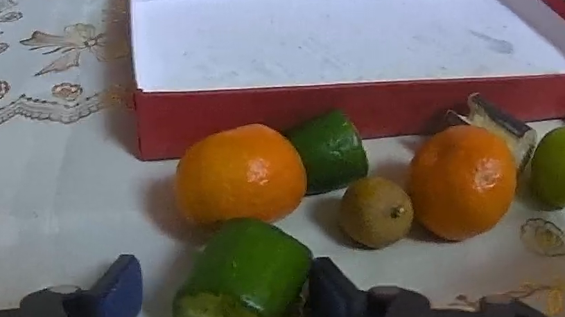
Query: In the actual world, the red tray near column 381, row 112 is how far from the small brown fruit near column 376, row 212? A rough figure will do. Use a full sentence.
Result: A string stretched from the red tray near column 381, row 112 to the small brown fruit near column 376, row 212 would measure 6 centimetres.
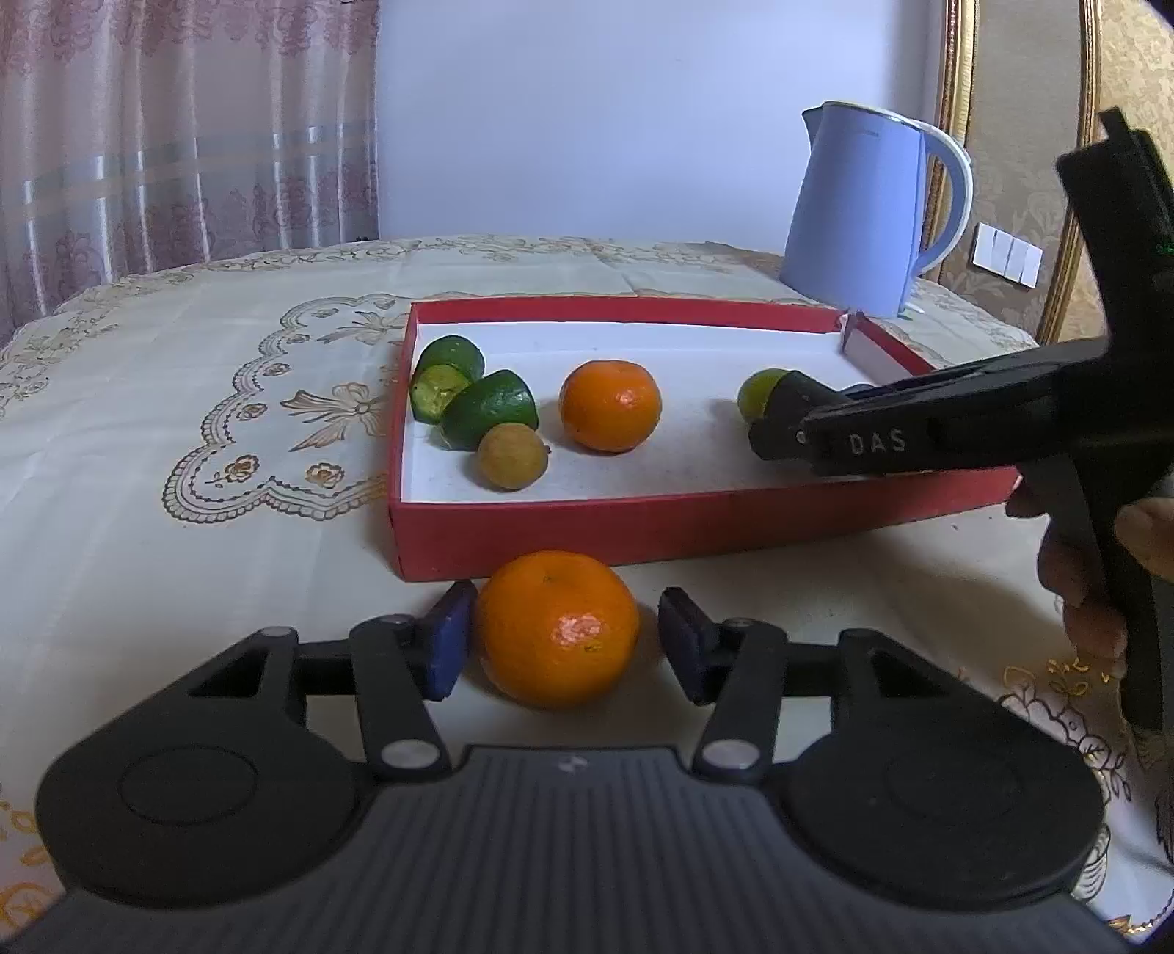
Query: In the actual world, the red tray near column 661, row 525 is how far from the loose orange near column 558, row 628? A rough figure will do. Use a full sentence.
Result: A string stretched from the red tray near column 661, row 525 to the loose orange near column 558, row 628 would measure 7 centimetres.
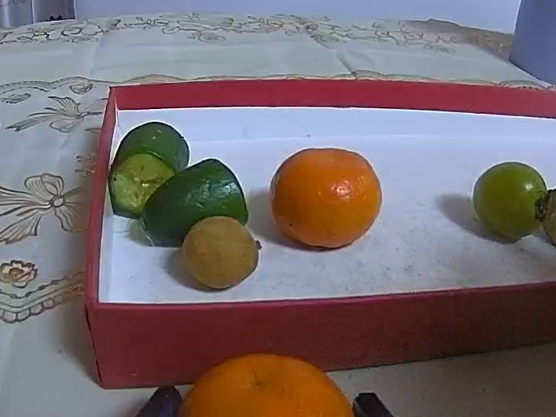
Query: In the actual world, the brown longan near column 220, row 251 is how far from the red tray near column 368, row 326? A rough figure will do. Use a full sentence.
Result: A string stretched from the brown longan near column 220, row 251 to the red tray near column 368, row 326 would measure 6 centimetres.
